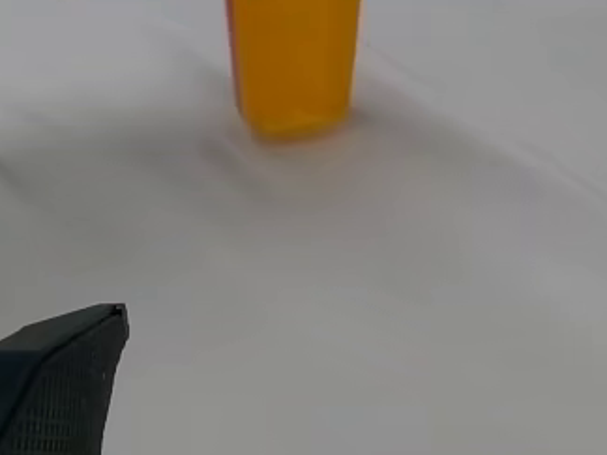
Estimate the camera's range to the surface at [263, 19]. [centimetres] 33.5 centimetres
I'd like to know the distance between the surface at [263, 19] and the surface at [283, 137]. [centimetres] 6.4 centimetres
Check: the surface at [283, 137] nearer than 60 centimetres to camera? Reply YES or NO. YES
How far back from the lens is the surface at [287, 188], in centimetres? 34.4 centimetres
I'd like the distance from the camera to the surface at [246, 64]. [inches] 13.8 inches
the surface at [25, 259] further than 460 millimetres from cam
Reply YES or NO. NO
